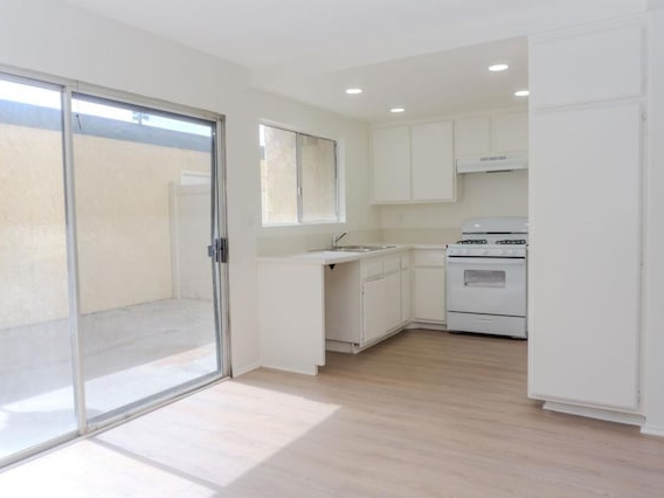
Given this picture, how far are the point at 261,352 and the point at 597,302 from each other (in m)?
2.54

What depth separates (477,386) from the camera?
371 cm

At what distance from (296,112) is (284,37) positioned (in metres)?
1.30

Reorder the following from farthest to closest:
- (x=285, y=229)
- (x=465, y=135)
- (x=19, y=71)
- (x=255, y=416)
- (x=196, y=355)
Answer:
(x=465, y=135) > (x=285, y=229) > (x=196, y=355) > (x=255, y=416) > (x=19, y=71)

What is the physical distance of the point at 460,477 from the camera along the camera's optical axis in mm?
2398

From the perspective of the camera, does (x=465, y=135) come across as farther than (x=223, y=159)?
Yes

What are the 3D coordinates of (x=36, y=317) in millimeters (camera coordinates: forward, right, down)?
(2683, -1565, 363)

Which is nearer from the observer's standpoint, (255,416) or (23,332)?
(23,332)

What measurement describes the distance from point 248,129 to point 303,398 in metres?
2.12

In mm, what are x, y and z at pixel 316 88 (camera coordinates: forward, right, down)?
(4205, -130, -1320)

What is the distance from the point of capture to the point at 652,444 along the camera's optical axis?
2715 millimetres

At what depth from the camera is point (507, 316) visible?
5.04 metres

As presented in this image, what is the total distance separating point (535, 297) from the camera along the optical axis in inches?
124

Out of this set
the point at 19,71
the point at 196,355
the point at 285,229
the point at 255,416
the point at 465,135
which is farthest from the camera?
the point at 465,135

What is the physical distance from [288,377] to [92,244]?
1.78 meters

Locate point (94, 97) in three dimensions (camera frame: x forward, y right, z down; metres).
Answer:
(2.97, -1.39, -0.89)

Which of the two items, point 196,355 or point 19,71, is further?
point 196,355

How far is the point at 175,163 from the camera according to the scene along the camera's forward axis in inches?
141

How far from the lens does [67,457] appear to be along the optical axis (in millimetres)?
2621

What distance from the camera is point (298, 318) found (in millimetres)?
4050

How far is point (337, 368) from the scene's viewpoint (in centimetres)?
418

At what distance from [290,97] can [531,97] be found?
7.13 feet

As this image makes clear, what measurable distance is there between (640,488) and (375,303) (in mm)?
2669
